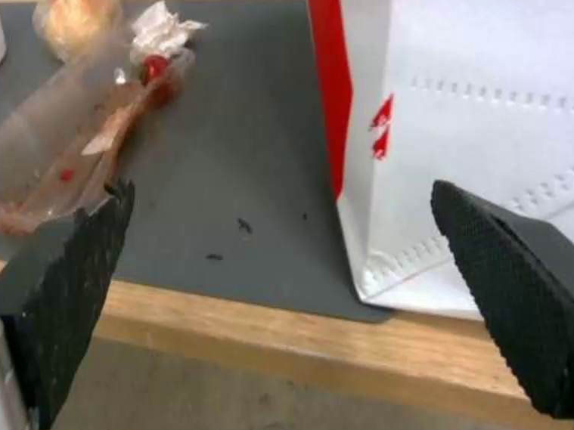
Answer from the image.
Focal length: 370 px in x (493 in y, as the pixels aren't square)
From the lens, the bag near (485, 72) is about 14.1 centimeters away.
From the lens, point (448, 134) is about 15.5 centimeters away.
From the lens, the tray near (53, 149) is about 29.7 centimeters away.
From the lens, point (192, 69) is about 38.3 centimeters away.
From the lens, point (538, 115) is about 14.2 centimeters away.
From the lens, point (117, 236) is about 11.0 centimeters away.
